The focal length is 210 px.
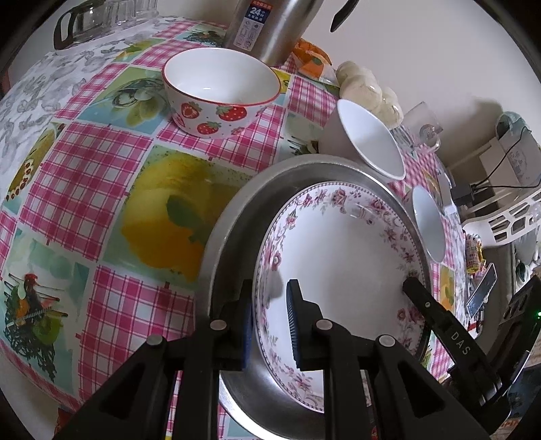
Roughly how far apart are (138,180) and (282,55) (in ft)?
1.07

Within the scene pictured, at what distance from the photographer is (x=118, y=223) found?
0.14 metres

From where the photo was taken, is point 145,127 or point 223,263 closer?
point 223,263

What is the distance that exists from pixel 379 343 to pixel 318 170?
0.13 m

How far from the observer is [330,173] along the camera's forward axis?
164 mm

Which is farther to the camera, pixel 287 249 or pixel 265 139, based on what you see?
pixel 265 139

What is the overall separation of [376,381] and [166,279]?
0.483 feet

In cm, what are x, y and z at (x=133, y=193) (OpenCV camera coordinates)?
(-11.6, -3.3, 14.6)

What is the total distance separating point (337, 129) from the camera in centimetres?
19.1

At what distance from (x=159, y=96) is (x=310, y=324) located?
0.876 ft

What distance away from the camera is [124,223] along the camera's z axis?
137mm

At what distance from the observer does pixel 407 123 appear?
34.4 cm

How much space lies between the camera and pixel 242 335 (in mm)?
75

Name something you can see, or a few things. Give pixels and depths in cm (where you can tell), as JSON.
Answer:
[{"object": "floral plate", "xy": [338, 250], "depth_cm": 18.0}, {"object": "steel flask", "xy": [266, 26]}, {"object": "pink checked tablecloth", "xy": [112, 189], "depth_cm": 13.9}, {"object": "strawberry bowl", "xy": [220, 91], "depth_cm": 20.1}, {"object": "metal pan", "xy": [233, 237], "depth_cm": 11.6}]

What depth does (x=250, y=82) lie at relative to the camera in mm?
188

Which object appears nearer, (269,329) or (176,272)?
(269,329)

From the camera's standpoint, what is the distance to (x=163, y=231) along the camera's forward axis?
0.493 feet

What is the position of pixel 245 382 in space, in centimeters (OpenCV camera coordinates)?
(-1.3, 8.1, 9.1)
